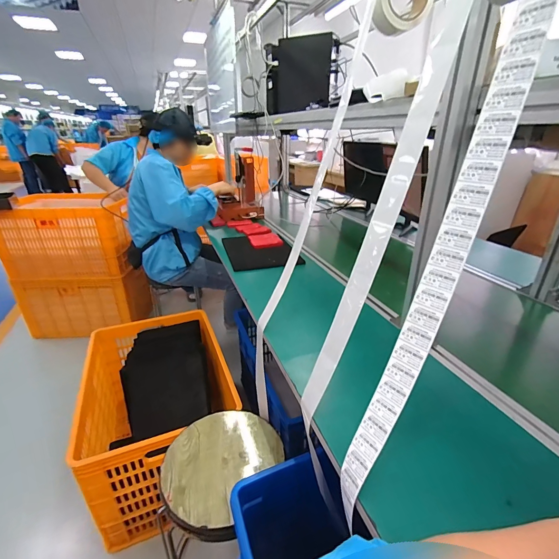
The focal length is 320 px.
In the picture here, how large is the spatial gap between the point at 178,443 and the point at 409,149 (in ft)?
2.61

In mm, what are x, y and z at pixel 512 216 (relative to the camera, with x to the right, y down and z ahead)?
(1504, -406, 2052)

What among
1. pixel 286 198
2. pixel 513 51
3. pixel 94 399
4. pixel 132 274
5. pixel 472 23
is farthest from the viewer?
pixel 286 198

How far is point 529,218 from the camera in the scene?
77.69 inches

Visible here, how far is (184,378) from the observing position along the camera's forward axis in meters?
1.09

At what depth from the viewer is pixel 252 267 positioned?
104.9 centimetres

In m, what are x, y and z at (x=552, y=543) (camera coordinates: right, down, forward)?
(0.288, 0.279, 0.336)

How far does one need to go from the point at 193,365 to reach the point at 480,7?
44.77 inches

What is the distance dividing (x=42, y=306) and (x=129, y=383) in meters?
1.10

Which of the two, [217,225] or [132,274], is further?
[132,274]

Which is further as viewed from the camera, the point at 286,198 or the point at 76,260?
the point at 286,198

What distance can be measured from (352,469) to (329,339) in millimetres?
183

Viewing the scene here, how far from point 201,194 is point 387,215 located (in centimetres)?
106.6

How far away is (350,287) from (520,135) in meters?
0.39

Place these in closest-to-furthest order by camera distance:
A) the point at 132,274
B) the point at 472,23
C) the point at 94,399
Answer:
the point at 472,23 < the point at 94,399 < the point at 132,274

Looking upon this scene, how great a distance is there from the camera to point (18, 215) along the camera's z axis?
1.52m

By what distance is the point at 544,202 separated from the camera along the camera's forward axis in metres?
1.89

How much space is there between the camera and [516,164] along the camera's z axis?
203.3cm

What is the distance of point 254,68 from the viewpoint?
139.5cm

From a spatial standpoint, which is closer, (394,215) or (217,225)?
(394,215)

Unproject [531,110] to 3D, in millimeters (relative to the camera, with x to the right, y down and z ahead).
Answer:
(353, -238, 446)

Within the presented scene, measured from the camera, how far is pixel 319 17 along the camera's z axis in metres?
1.96

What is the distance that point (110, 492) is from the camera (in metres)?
0.86
